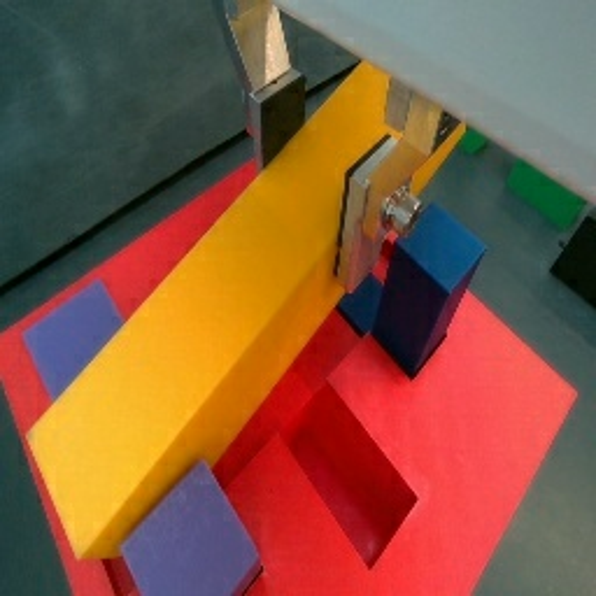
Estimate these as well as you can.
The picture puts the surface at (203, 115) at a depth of 35 centimetres.
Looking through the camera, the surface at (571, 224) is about 33 centimetres away.
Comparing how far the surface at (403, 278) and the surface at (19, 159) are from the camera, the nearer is the surface at (403, 278).
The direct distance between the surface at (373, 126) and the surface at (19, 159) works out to 28 centimetres.
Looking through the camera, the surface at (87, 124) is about 30 centimetres away.
